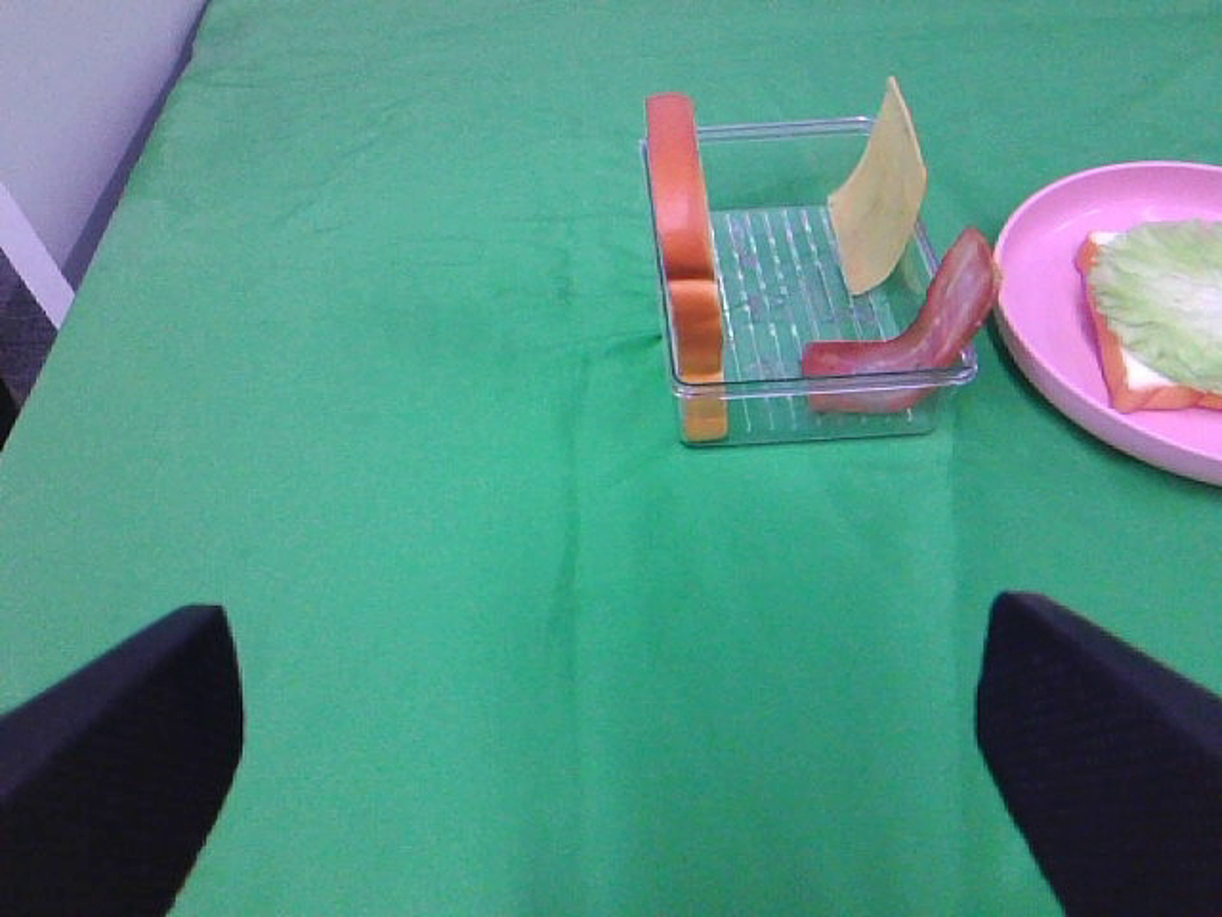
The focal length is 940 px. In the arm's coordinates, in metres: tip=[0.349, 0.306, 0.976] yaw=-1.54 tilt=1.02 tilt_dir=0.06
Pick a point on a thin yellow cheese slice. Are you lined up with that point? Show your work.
Thin yellow cheese slice: pixel (879, 182)
Spot straight below the gripper: below the image
Offset right in the image ≈ 0.139 m
Offset up in the image ≈ 0.349 m
Image right, in the arm's axes = (cos(yaw), sin(yaw)) = (cos(-1.54), sin(-1.54)) = (0.031, -1.000)
Image up, in the arm's axes = (-sin(yaw), cos(yaw)) = (1.000, 0.031)
Move = offset right · image right + offset up · image up = 0.139 · (0.031, -1.000) + 0.349 · (1.000, 0.031) = (0.353, -0.128) m
Target = tip + move = (0.349, 0.306) + (0.353, -0.128) = (0.702, 0.178) m
Length of the move = √(0.353² + (-0.128)²) = 0.375 m
Lined up (within 0.02 m)? 0.375 ≥ 0.02, so no
